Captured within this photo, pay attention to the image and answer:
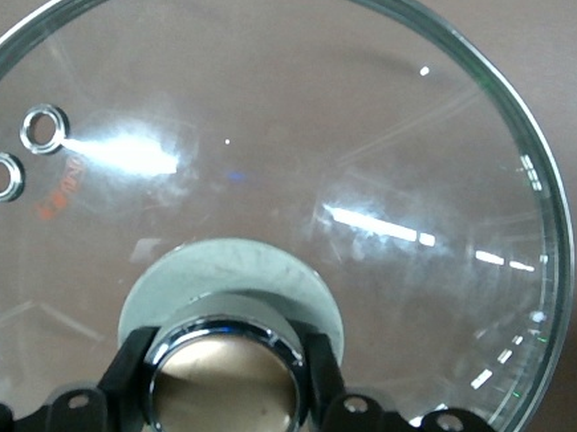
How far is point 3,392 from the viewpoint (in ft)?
0.676

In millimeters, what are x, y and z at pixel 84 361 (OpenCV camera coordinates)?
(-91, 65, 229)

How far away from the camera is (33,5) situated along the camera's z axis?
1.015ft

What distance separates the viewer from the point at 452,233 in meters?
0.273

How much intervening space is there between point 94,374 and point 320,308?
12.5 centimetres

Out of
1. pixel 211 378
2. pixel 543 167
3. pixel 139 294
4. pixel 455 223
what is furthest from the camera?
pixel 455 223

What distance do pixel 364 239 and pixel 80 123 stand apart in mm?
157

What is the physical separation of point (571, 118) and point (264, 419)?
0.292 m

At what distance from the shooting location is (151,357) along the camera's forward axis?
0.435 feet

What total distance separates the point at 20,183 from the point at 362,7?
140 mm

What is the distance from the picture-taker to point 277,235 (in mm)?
281

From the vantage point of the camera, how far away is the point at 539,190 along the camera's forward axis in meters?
0.184

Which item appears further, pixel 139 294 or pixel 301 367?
pixel 139 294

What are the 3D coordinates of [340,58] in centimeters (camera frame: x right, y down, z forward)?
(2.8, -8.6, 27.6)

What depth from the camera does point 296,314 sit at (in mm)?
162

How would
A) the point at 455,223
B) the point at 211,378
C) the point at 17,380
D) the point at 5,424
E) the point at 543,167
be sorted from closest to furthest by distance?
the point at 5,424 < the point at 211,378 < the point at 543,167 < the point at 17,380 < the point at 455,223

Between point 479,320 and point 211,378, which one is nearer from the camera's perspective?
point 211,378

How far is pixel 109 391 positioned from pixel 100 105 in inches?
4.43

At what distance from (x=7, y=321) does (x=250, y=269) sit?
115mm

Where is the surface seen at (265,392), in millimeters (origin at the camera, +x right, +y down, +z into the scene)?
(-6, 45, 133)

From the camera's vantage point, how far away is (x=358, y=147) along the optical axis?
0.279m

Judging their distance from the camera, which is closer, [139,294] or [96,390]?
[96,390]

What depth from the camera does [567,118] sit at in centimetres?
32.9
